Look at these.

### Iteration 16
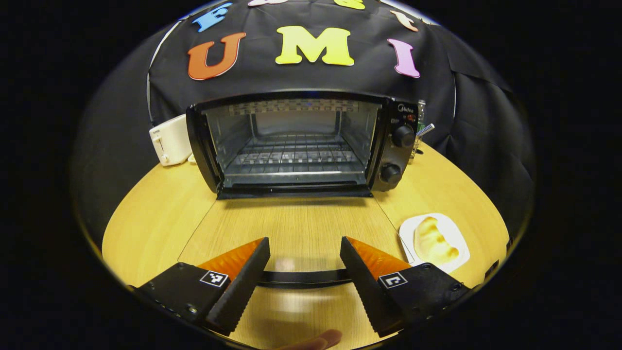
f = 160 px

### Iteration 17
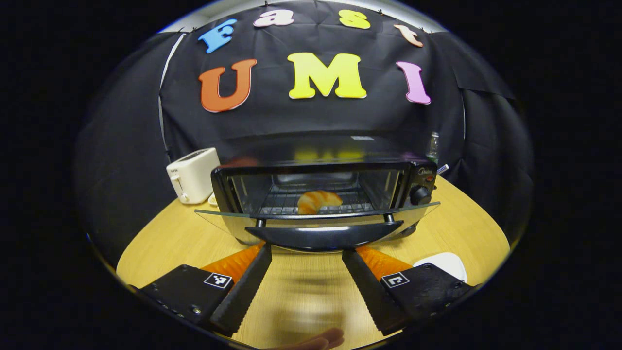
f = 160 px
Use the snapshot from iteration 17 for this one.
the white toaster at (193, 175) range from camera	35.7 cm
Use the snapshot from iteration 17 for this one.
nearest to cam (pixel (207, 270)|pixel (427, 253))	pixel (207, 270)
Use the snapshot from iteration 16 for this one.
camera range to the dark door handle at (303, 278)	11.9 cm
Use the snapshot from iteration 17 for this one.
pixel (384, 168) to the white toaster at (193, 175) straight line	46.3 cm
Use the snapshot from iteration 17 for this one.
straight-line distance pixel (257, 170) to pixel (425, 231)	35.9 cm
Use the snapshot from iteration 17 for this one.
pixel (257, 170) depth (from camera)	17.3 cm
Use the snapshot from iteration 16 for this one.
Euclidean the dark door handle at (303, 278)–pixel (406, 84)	83.8 cm
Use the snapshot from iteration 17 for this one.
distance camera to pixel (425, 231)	25.3 cm
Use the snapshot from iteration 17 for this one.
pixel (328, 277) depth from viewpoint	19.7 cm
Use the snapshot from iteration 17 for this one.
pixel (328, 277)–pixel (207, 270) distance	19.1 cm
